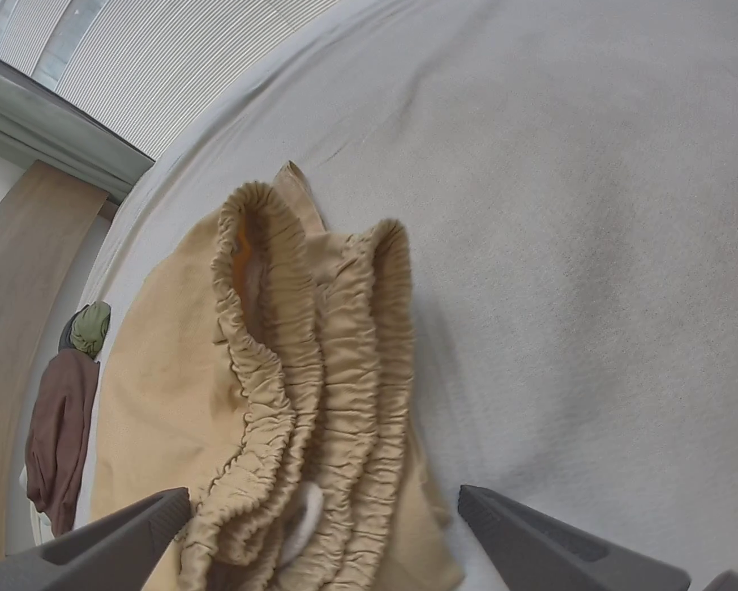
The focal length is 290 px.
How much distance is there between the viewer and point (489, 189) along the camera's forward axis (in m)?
0.125

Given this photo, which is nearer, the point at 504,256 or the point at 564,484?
the point at 564,484

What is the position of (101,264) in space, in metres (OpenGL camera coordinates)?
(-0.805, 0.129, -0.682)

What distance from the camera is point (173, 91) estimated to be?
0.892 meters

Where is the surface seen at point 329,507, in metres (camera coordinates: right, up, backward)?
(-0.010, -0.061, -0.071)

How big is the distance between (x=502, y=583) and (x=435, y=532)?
27 mm

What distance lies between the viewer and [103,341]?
0.365m

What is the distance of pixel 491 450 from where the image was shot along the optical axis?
3.18 inches

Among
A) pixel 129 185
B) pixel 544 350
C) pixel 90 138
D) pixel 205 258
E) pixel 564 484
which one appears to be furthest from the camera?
pixel 129 185

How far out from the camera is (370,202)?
0.520 feet

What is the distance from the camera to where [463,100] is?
0.528 ft

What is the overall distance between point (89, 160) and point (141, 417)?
139.2 centimetres

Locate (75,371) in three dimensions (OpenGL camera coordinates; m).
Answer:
(-0.475, -0.106, -0.323)

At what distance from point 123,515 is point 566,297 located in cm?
14.6

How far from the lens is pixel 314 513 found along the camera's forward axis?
0.069 meters

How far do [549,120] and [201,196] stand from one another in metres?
0.363

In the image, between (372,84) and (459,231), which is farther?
(372,84)

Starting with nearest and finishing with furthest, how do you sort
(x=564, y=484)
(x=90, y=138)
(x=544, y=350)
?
(x=564, y=484) → (x=544, y=350) → (x=90, y=138)

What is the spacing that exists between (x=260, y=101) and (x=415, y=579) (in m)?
0.552

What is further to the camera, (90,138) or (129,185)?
(129,185)

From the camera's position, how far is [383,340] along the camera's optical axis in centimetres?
9.3

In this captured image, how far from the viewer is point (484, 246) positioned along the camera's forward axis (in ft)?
0.374

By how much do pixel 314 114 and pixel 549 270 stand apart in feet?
0.831
